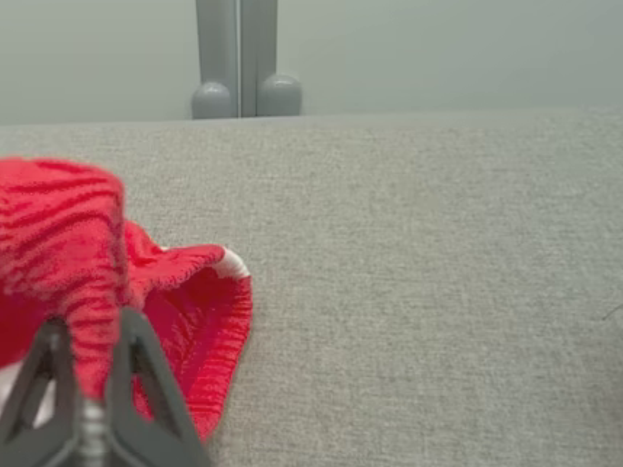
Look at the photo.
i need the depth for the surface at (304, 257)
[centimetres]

30.0 cm.

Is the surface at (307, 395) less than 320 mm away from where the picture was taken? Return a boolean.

True

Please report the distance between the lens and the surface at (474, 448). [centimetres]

23.4 cm.

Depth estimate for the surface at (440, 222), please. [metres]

0.327 m.

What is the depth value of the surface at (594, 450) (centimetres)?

23.9 cm.

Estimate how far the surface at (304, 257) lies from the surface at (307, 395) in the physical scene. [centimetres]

7.2 cm.

